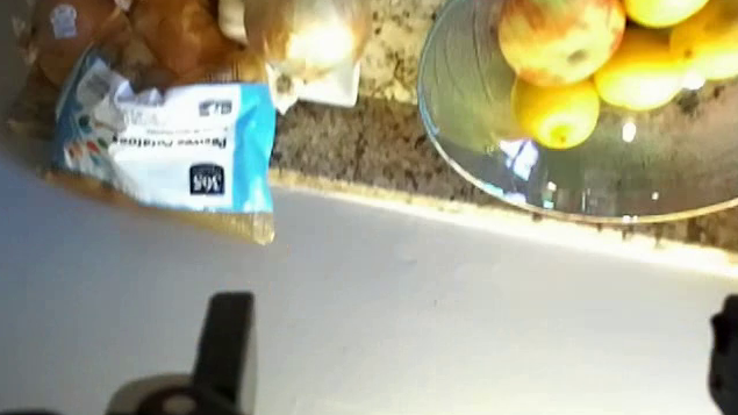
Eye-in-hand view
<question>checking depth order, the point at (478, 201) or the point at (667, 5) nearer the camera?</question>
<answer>point at (667, 5)</answer>
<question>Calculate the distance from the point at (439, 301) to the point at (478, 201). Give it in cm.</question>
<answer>9</answer>
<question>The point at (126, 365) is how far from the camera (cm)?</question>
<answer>62</answer>
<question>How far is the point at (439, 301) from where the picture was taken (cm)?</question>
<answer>68</answer>
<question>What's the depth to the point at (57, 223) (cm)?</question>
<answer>68</answer>
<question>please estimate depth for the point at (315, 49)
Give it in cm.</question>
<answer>59</answer>
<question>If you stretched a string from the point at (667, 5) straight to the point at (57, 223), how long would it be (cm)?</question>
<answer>48</answer>
